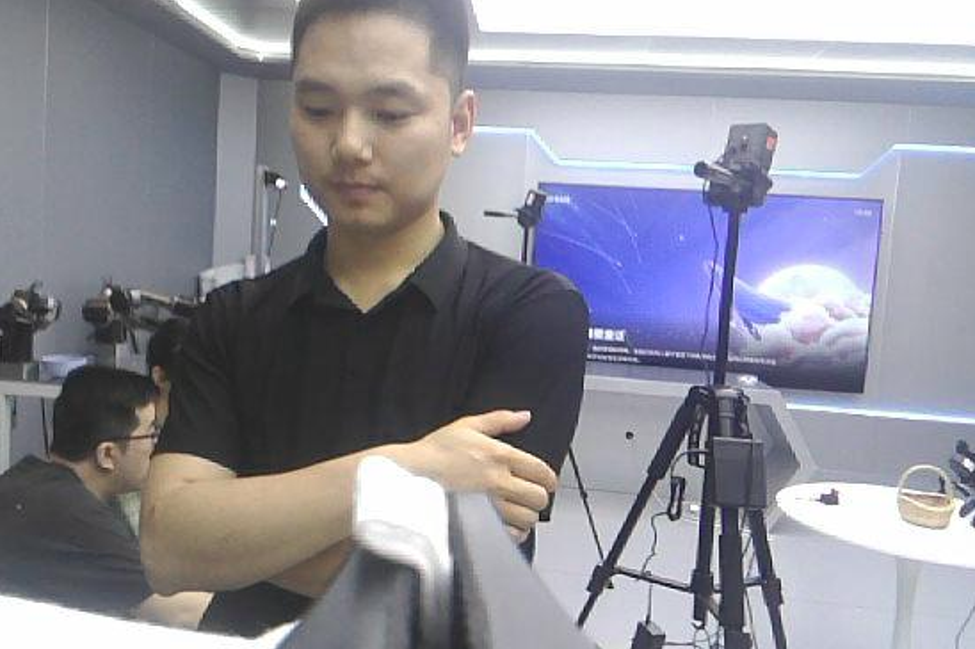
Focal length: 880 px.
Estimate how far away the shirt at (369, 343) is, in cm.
81.5
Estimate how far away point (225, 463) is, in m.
0.776
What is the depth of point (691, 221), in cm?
390.2
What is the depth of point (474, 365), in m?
0.767
